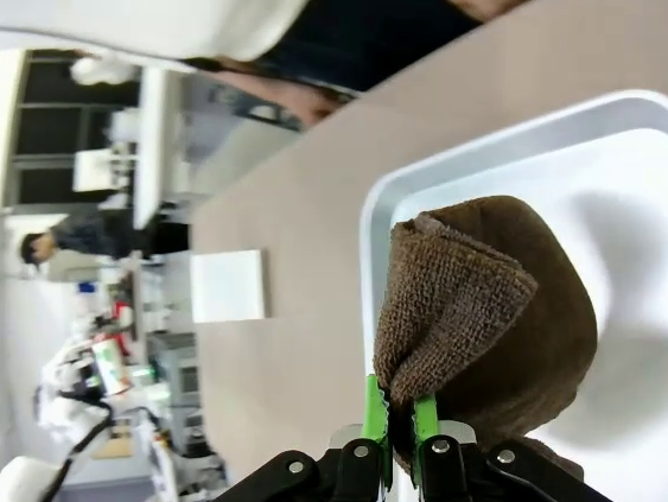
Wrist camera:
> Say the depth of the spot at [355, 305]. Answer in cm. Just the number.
44.7
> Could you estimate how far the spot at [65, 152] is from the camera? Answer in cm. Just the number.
532.1
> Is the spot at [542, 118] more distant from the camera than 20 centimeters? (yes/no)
Yes.
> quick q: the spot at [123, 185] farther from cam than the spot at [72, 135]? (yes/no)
No.
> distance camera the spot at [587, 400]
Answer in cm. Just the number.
22.9
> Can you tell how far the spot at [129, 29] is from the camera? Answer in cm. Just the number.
37.6
